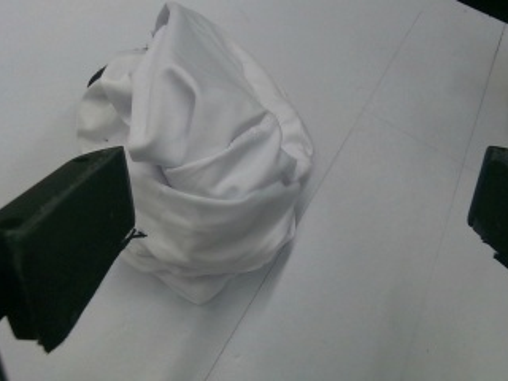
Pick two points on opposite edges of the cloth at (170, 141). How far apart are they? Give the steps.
Actual size ≈ 11.7 cm
Opposite edges: (102, 75), (280, 248)
Size in pixels = √((280 - 102)² + (248 - 75)²) = 248 px
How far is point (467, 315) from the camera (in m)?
0.21
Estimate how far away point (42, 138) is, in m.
0.22
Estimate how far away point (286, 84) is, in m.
0.28
